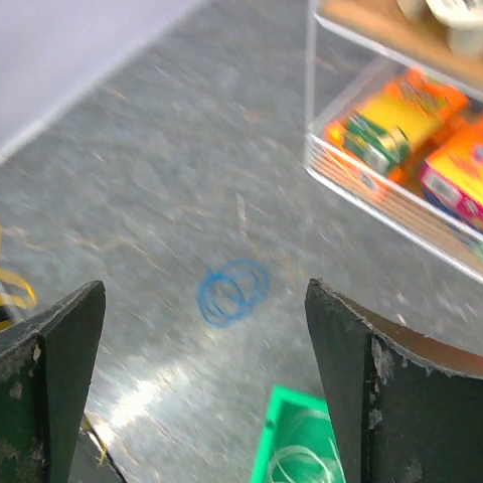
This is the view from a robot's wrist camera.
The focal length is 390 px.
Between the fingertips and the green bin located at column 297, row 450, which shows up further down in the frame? the green bin located at column 297, row 450
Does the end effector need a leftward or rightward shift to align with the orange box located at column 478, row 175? right
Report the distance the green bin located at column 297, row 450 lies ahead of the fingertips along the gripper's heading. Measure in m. 0.009 m
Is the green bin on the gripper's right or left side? right
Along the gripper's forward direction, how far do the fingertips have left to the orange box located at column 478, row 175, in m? 0.204 m
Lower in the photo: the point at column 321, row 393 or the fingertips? the point at column 321, row 393
